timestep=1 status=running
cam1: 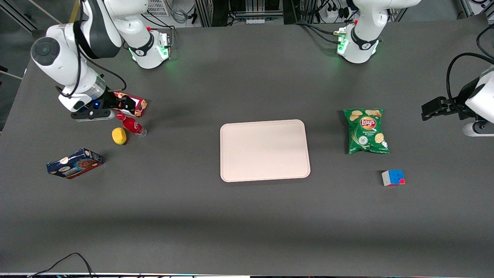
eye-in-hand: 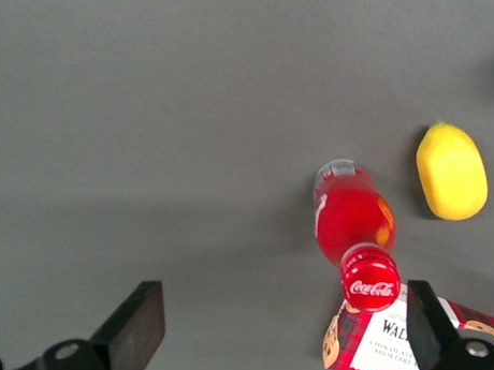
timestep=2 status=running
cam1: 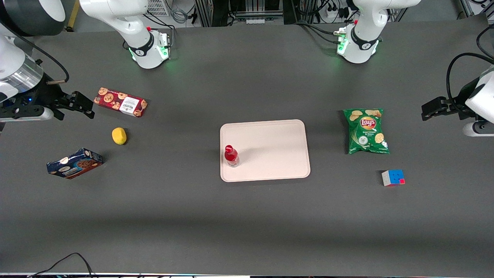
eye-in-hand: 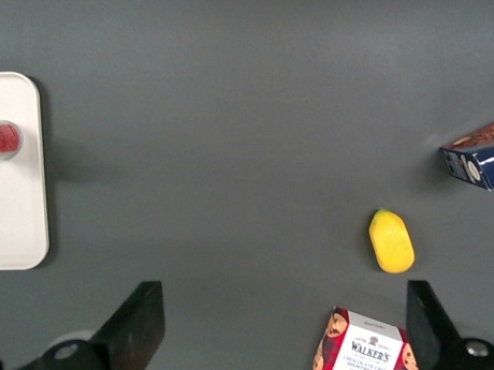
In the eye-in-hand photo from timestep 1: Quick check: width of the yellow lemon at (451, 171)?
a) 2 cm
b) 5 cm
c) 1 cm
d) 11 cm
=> b) 5 cm
